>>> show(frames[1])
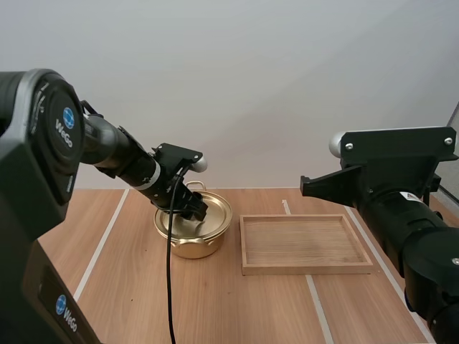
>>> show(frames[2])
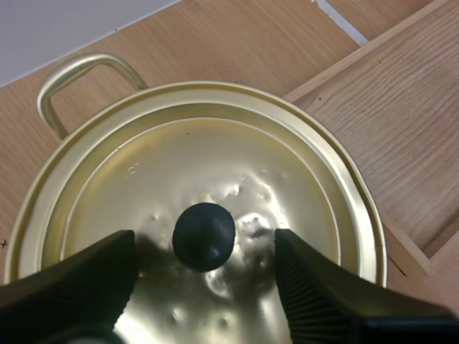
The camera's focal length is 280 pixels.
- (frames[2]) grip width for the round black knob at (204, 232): 0.023 metres
